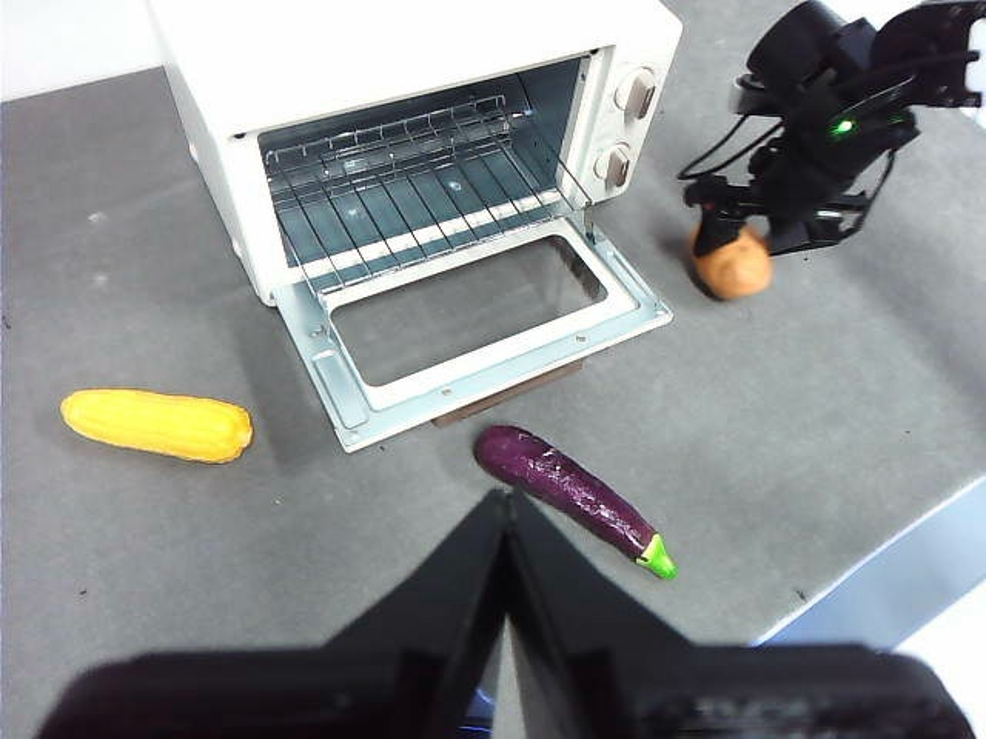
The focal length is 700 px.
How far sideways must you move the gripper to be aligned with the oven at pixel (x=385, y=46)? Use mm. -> From here, 82 mm to the left.
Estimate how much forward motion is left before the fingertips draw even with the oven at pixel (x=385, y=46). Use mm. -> 422 mm from the fingertips.
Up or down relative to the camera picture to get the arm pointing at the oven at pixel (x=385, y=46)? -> Move the hand up.
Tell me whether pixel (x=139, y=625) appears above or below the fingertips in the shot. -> In the shot, pixel (x=139, y=625) is below the fingertips.
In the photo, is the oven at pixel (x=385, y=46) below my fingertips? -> No.
